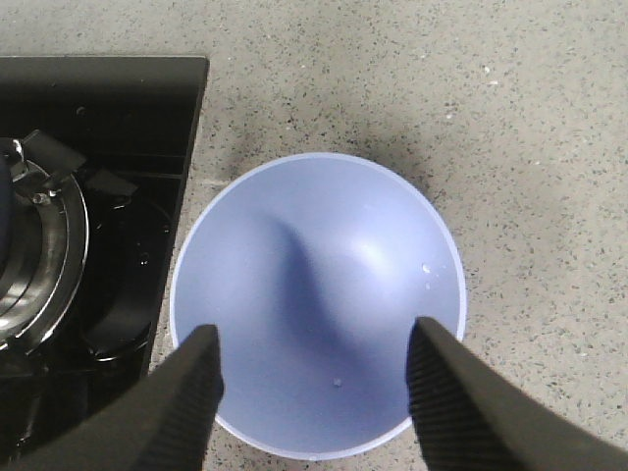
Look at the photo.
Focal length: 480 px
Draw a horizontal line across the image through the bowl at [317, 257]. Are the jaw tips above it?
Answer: no
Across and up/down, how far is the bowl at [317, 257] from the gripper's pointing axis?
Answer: 0.002 m right, then 0.055 m down
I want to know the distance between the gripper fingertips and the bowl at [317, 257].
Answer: 0.186 m
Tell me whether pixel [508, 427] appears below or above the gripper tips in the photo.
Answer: below
